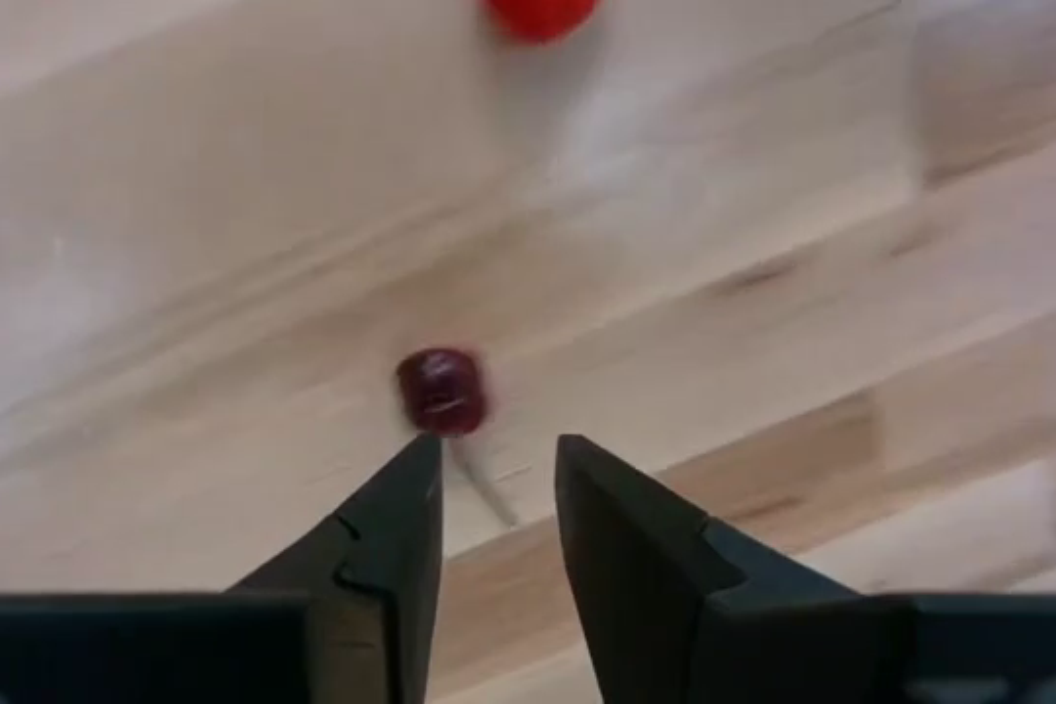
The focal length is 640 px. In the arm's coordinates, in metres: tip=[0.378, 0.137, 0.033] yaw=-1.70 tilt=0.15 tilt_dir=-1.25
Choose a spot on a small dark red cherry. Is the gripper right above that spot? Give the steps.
Small dark red cherry: at (437, 372)
Spot straight below the gripper: (477, 401)
Gap right in the picture ≈ -0.009 m
Gap up in the picture ≈ 0.007 m
Picture right, in the arm's axes = (cos(yaw), sin(yaw)) = (cos(-1.70), sin(-1.70)) = (-0.129, -0.992)
Picture up, in the arm's axes = (-sin(yaw), cos(yaw)) = (0.992, -0.129)
Move = gap right × picture right + gap up × picture up = -0.009 × (-0.129, -0.992) + 0.007 × (0.992, -0.129) = (0.008, 0.008) m
Goal = tip + move = (0.378, 0.137) + (0.008, 0.008) = (0.386, 0.145) m
Length of the move = √(0.008² + 0.008²) = 0.011 m
Lined up (within 0.02 m)? 0.011 < 0.02, so yes
